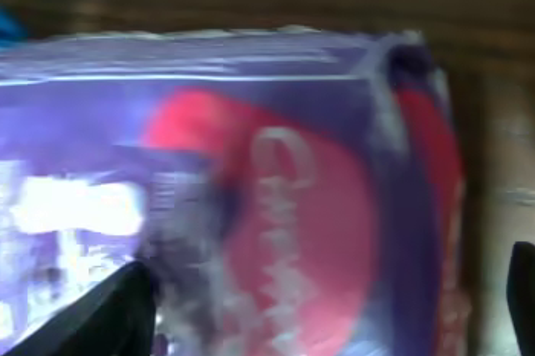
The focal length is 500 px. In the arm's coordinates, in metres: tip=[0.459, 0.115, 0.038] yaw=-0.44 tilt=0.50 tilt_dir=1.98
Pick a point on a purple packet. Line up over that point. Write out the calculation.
Purple packet: pixel (216, 208)
Going straight down, the gripper lands at: (315, 296)
Gap right in the image ≈ -0.014 m
Gap up in the image ≈ 0.019 m
Image right, in the arm's axes = (cos(yaw), sin(yaw)) = (cos(-0.44), sin(-0.44)) = (0.905, -0.426)
Image up, in the arm's axes = (-sin(yaw), cos(yaw)) = (0.426, 0.905)
Move = gap right × image right + gap up × image up = -0.014 × (0.905, -0.426) + 0.019 × (0.426, 0.905) = (-0.005, 0.023) m
Target = tip + move = (0.459, 0.115) + (-0.005, 0.023) = (0.454, 0.138) m
Distance to move = √((-0.005)² + 0.023²) = 0.024 m
Lined up already (within 0.02 m)? 0.024 ≥ 0.02, so no
